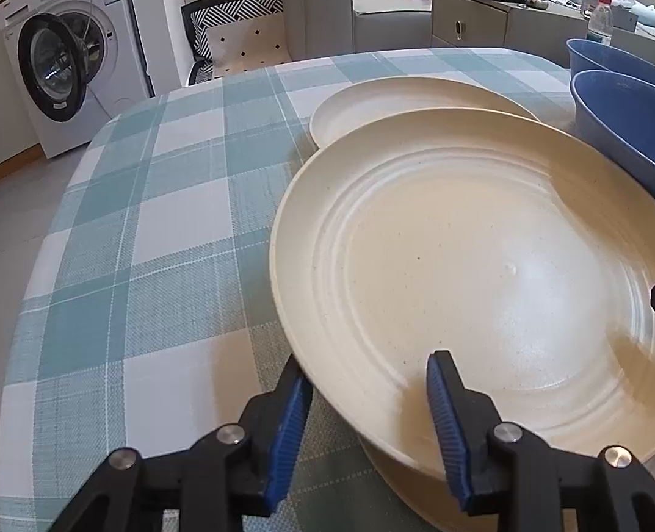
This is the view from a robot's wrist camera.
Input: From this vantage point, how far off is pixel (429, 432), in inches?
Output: about 4.4 in
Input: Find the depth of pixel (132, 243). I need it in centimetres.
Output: about 24.8 cm
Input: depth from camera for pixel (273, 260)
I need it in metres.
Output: about 0.135 m
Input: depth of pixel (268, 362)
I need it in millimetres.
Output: about 178 mm
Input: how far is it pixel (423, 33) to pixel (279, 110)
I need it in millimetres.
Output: about 1170 mm
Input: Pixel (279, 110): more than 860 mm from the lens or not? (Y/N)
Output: N
